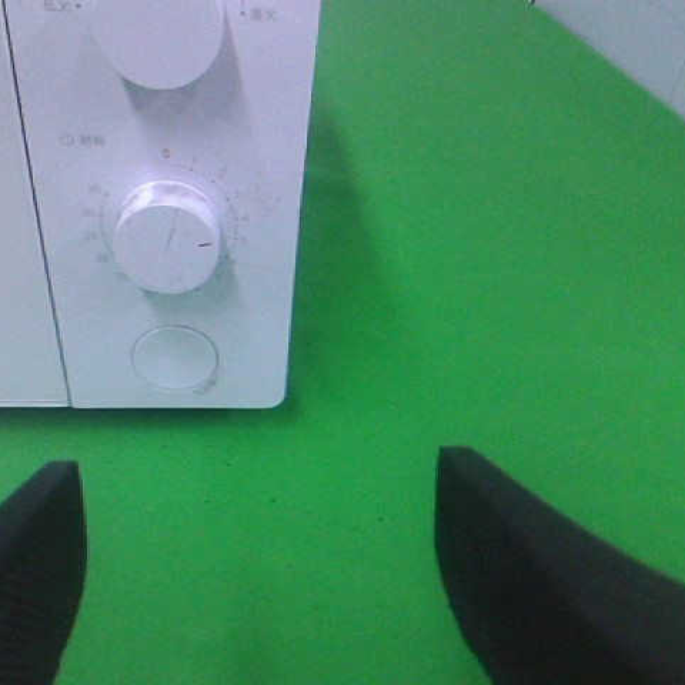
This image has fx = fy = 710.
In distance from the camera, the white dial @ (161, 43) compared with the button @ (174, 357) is closer.
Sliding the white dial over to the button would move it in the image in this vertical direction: down.
